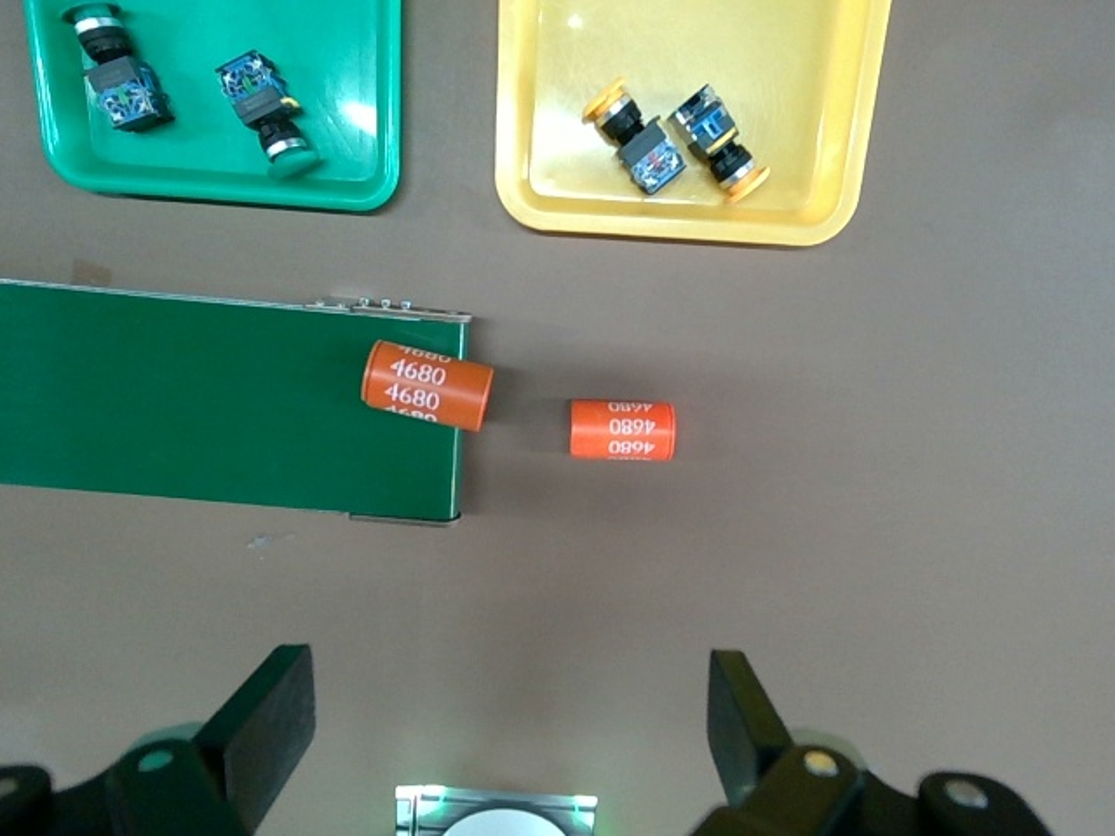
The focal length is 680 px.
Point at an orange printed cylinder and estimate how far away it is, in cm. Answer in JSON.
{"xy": [431, 387], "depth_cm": 46.0}
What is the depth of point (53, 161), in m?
0.481
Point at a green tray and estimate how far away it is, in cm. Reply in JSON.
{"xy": [136, 392], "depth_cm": 47.9}
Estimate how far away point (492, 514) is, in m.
0.584
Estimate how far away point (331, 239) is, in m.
0.521
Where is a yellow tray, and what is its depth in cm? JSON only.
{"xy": [791, 65], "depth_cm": 48.8}
